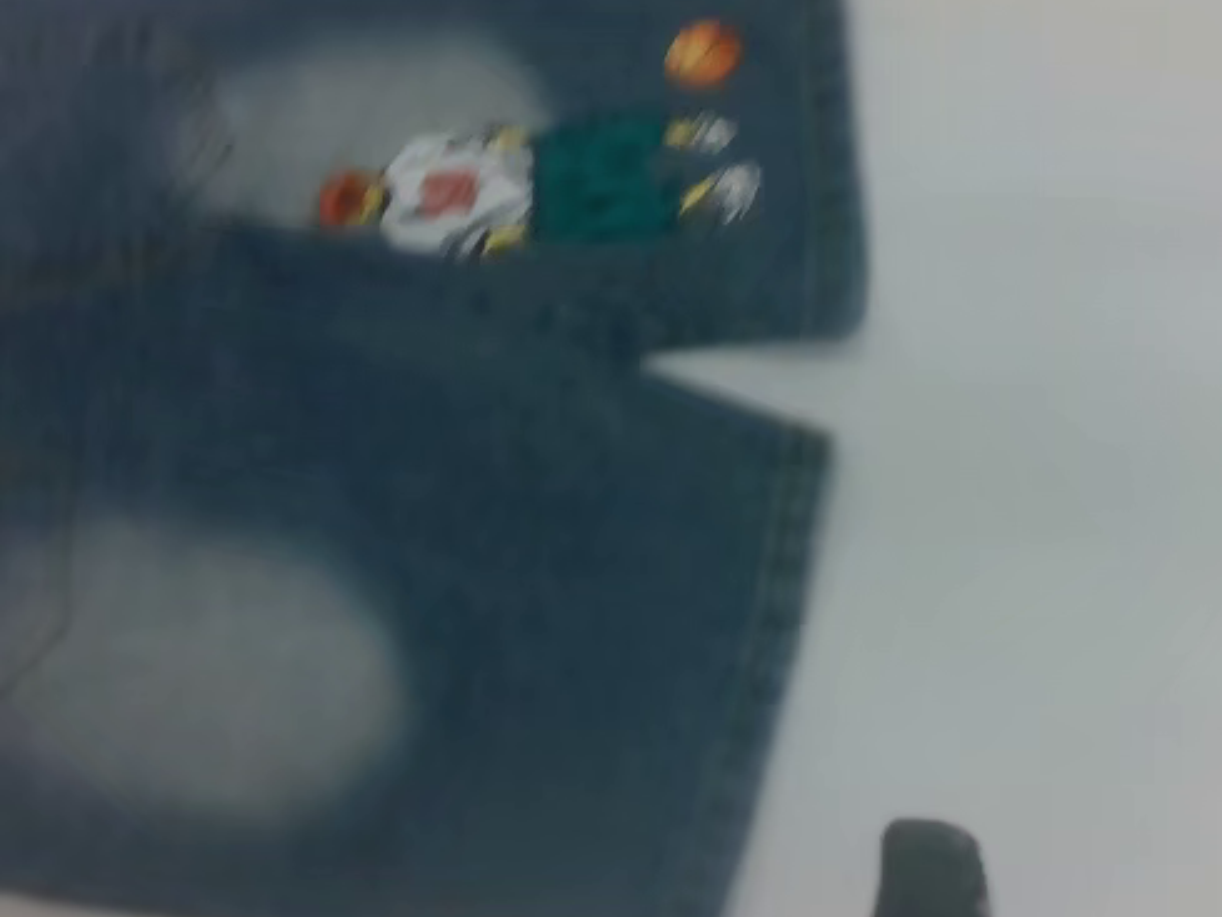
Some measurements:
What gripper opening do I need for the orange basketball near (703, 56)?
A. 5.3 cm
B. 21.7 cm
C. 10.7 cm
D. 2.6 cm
D
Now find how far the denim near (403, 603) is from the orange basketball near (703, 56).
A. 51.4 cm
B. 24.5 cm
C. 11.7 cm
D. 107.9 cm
B
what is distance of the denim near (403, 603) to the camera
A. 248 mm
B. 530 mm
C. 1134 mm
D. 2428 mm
B
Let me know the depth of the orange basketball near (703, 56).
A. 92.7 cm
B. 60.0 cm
B
